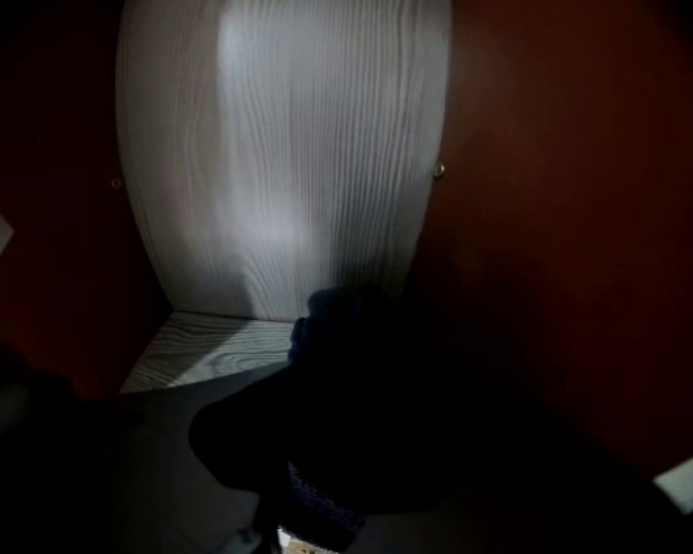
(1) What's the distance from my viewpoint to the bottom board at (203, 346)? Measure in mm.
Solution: Roughly 126 millimeters.
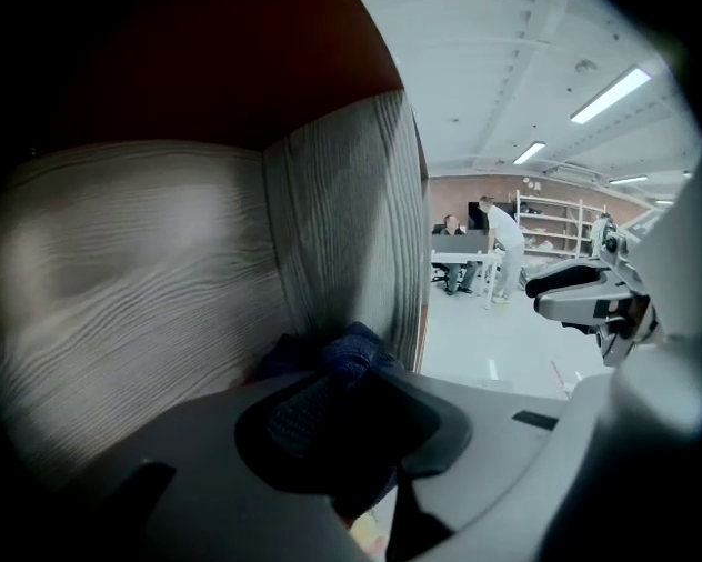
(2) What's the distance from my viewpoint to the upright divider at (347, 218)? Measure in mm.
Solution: Roughly 114 millimeters.
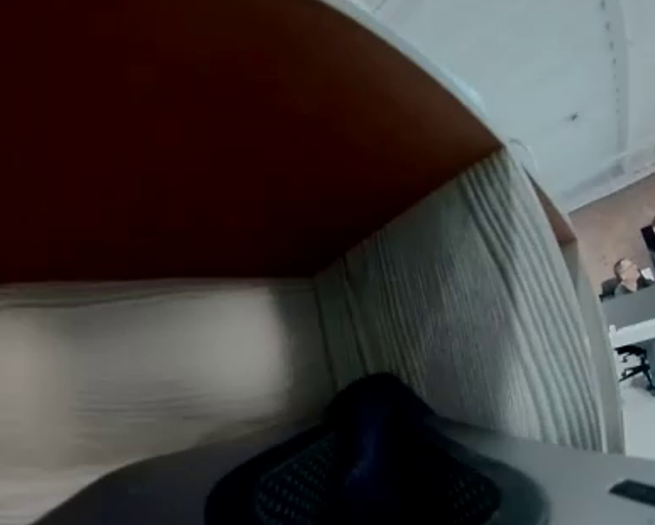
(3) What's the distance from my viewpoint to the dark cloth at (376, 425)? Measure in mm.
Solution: Roughly 89 millimeters.
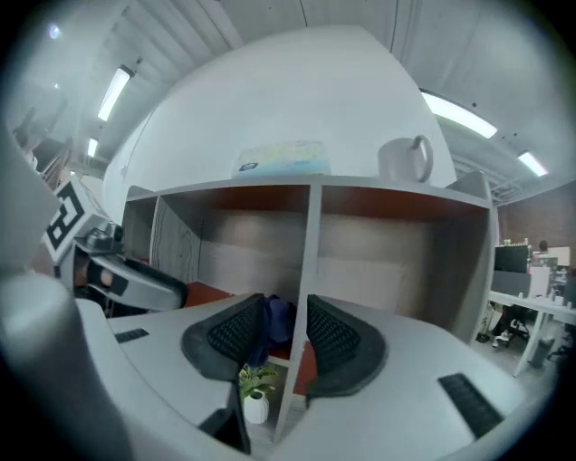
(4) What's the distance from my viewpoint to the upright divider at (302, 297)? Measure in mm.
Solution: Roughly 130 millimeters.
